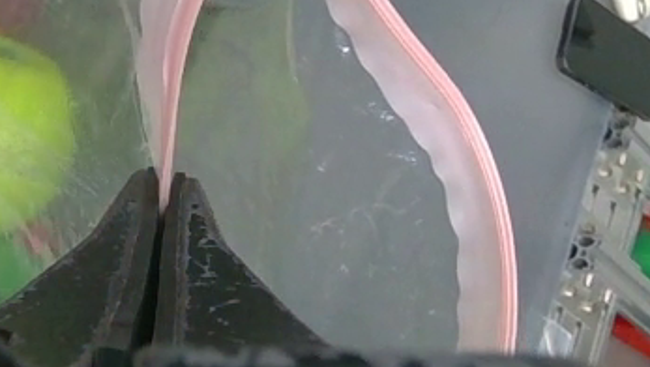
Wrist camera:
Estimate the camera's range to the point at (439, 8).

64.0 centimeters

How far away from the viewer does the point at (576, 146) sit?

74.9 centimeters

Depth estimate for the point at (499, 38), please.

68.5 centimeters

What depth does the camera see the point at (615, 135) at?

77.8 centimeters

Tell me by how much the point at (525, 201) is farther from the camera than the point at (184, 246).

59.7 centimeters

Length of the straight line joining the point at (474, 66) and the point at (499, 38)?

4.1 centimeters

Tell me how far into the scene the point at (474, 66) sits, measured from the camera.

66.4 centimeters

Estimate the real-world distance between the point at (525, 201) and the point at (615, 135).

13.8 centimeters

